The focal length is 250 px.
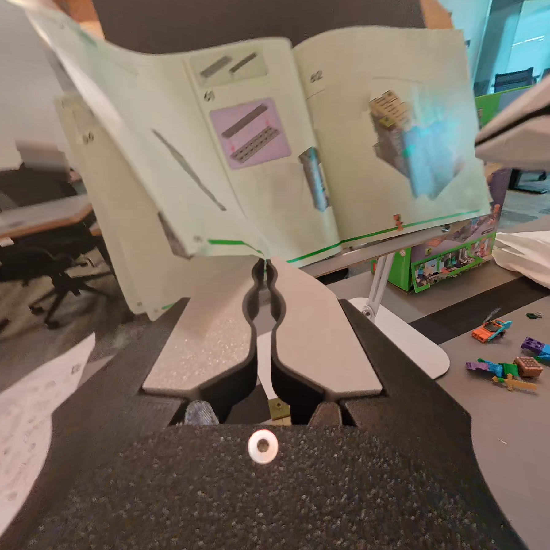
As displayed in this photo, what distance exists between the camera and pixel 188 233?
8.2cm

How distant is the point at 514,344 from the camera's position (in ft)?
1.05

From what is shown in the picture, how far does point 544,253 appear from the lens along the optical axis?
0.42m

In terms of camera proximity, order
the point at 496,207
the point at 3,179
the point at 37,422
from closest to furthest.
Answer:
the point at 37,422, the point at 496,207, the point at 3,179

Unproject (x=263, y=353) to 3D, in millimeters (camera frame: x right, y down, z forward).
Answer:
(-18, 114, 357)

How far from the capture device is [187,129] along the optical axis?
17.7 centimetres

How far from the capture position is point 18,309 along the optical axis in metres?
2.01

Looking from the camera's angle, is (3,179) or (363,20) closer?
(363,20)

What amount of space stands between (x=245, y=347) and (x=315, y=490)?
0.04 m

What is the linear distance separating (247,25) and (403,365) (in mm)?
269

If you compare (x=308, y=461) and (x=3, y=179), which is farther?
(x=3, y=179)

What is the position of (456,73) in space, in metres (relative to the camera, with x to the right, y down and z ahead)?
(0.179, -0.200, 0.253)

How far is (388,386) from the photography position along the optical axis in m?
0.07

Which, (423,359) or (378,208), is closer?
(378,208)

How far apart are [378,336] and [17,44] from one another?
15.800ft

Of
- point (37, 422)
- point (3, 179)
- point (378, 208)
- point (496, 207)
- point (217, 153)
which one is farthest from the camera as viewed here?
point (3, 179)

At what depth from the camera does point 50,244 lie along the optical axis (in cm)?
125.0

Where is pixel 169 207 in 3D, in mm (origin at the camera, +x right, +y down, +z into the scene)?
(-35, -22, 80)

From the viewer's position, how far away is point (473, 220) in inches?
16.28

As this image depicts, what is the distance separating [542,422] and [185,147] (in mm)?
401

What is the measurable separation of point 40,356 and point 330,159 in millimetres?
2053

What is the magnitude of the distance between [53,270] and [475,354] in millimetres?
2192

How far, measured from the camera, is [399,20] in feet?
0.77
